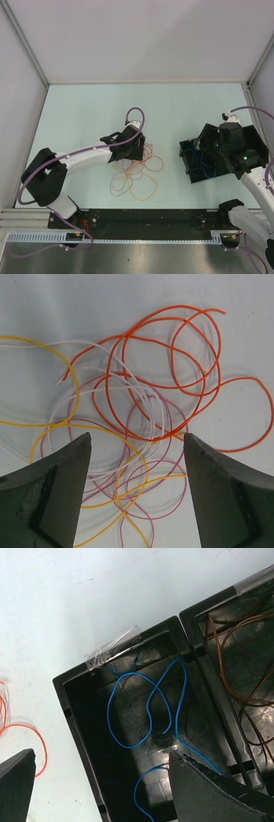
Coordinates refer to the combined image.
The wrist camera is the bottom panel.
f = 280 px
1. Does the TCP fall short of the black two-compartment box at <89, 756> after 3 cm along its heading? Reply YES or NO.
YES
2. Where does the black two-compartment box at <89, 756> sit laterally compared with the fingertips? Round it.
1 cm left
